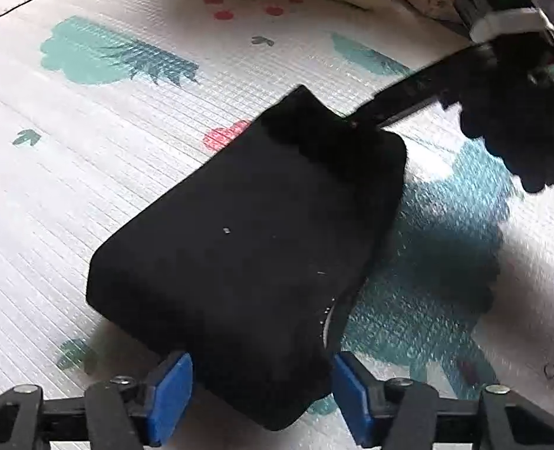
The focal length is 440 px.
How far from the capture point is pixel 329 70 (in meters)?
0.451

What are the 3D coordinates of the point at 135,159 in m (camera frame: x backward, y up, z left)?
(-0.338, 0.054, 0.114)

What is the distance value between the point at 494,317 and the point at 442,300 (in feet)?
0.153

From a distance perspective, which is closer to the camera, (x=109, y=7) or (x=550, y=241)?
(x=550, y=241)

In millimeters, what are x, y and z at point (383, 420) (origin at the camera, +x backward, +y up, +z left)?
(-90, -44, -25)

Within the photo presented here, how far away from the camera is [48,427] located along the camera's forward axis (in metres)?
0.082

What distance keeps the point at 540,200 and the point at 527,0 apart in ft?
0.781

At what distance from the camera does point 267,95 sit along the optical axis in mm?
409

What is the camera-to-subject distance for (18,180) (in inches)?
12.24

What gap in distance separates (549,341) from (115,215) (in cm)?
35.1

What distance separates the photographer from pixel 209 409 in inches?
9.17

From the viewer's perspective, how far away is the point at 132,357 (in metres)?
0.244

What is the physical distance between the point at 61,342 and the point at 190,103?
0.241 m

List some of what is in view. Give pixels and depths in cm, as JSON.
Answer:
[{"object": "patterned foam play mat", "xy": [25, 210], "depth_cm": 29.5}]

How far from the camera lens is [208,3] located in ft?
1.693

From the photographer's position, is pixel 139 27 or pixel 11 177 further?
pixel 139 27

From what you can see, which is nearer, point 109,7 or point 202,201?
point 202,201

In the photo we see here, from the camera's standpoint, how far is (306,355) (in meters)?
0.186
